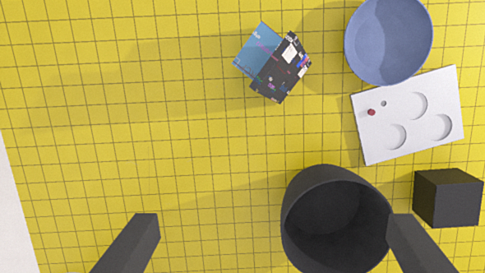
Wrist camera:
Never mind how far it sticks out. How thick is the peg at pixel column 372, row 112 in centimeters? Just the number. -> 0.8
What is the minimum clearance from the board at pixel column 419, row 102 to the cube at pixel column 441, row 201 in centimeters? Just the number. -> 2.9
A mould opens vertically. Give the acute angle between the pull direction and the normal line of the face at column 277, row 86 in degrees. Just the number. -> 68
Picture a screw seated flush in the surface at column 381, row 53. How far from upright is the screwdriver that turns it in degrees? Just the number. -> 0
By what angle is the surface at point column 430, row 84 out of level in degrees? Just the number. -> 0
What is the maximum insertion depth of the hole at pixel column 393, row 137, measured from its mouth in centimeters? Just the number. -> 0.4
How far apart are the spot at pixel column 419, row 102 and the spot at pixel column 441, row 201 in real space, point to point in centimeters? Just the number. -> 12.9
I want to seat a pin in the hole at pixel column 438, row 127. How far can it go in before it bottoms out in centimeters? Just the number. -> 0.5
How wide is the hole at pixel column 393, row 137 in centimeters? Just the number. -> 3.5
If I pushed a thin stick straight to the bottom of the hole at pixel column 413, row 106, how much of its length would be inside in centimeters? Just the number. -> 0.3
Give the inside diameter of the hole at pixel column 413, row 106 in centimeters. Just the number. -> 3.6
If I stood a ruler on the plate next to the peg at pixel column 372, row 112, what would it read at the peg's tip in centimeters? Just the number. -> 0.7
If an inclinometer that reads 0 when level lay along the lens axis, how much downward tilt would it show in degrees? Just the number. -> 78
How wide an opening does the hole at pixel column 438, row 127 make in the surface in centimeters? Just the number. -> 3.6
